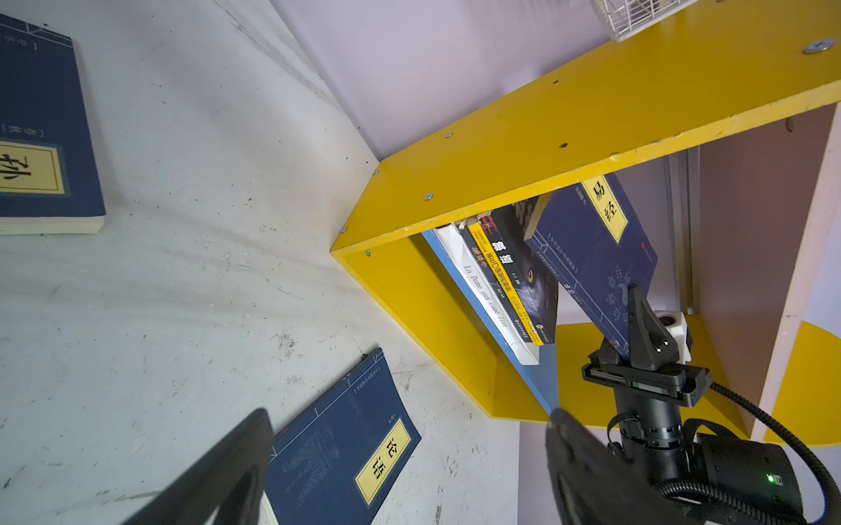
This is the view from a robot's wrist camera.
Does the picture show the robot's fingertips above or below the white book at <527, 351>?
below
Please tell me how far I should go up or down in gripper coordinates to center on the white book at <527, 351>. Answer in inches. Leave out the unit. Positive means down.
+8.0
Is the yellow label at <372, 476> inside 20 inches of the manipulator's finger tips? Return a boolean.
true
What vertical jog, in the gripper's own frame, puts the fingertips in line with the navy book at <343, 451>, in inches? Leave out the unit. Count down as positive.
+9.0
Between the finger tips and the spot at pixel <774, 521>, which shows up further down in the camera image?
the spot at pixel <774, 521>
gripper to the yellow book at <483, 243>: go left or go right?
right
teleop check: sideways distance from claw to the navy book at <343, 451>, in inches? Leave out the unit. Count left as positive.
+2.9
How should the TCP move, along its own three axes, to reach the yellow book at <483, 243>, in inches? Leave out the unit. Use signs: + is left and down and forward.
(-2.8, +1.1, +7.9)
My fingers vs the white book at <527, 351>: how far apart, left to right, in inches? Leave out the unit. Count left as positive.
-6.4
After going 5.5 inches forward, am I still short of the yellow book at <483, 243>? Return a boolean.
true
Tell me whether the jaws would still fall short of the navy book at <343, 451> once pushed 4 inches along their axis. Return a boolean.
true
